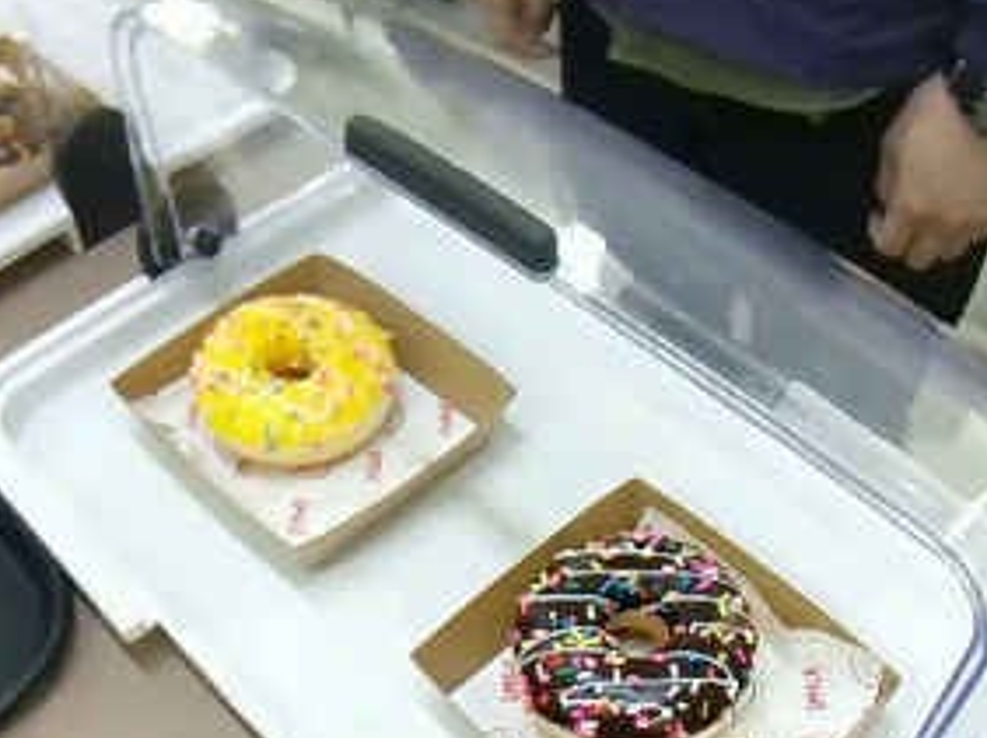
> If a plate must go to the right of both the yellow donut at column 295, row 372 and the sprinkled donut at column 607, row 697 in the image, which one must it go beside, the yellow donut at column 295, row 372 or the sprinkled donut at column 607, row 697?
the sprinkled donut
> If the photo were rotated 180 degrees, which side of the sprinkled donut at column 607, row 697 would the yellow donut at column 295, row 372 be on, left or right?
right
